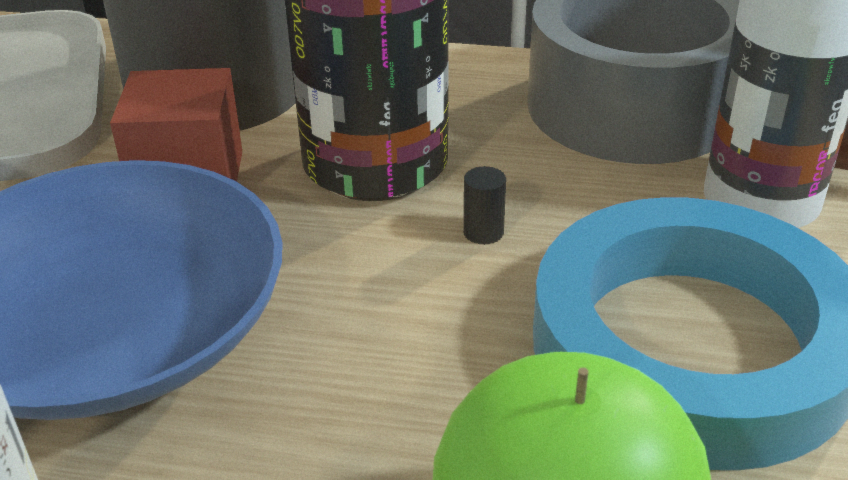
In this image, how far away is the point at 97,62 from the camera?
0.504m

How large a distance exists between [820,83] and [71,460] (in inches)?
11.38

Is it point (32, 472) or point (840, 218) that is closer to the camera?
point (32, 472)

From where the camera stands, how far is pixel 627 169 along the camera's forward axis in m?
0.441

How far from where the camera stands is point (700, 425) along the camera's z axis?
0.299m

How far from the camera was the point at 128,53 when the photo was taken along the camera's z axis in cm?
45.4

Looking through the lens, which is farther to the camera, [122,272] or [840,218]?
[840,218]

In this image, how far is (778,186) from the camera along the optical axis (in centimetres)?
39.2

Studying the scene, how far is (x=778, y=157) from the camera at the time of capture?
38.4 cm

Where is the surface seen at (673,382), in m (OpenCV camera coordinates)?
(0.077, 0.044, 0.307)

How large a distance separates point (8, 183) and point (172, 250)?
0.336 feet

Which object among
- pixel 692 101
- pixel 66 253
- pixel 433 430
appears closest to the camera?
pixel 433 430

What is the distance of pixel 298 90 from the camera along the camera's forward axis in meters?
0.405

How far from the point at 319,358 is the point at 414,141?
10.4 cm

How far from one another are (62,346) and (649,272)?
21.7cm

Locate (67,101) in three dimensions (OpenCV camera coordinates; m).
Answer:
(-0.174, -0.068, 0.489)

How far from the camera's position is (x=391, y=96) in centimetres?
38.8
